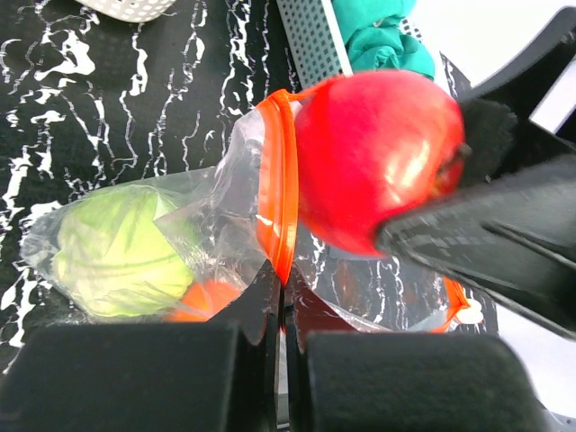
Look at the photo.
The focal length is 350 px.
> Guess how far point (400, 109) is from the lens.
12.4 centimetres
> Guess how far the pale green cabbage at (117, 247) is from the lens.
23.2 centimetres
> Guess how far point (130, 159) is from the lens.
32.2 centimetres
> Guess how far point (146, 226) is from the lens.
23.8 centimetres
> Guess how far point (113, 358) is from the lens.
3.3 centimetres
> Guess how far point (363, 132) is from the lens.
12.4 centimetres
